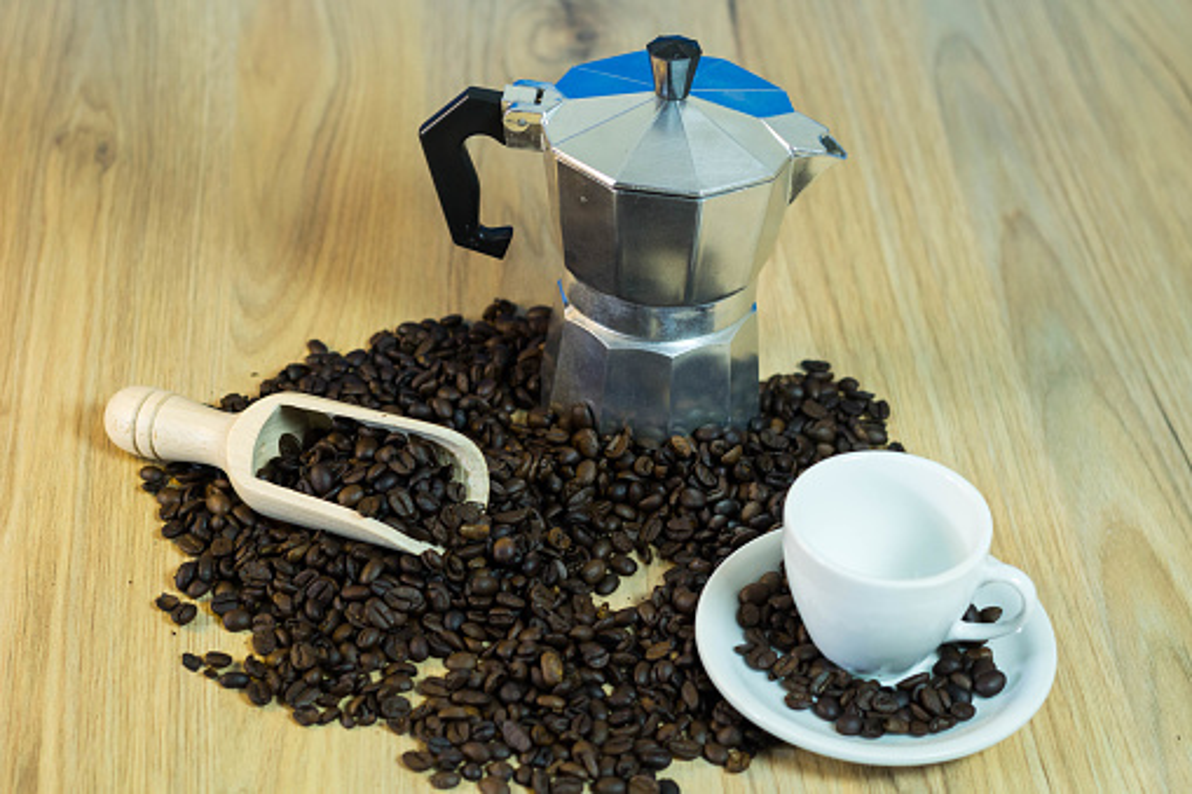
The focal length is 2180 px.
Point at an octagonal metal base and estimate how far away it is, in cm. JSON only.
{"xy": [654, 364], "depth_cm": 80.5}
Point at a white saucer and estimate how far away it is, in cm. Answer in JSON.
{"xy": [818, 731], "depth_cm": 69.9}
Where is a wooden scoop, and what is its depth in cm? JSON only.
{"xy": [258, 443], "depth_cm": 78.8}
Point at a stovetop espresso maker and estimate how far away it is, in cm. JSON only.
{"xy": [645, 223], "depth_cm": 75.6}
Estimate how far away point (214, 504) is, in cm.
79.3
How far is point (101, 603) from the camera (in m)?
0.772
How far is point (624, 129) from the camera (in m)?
0.758
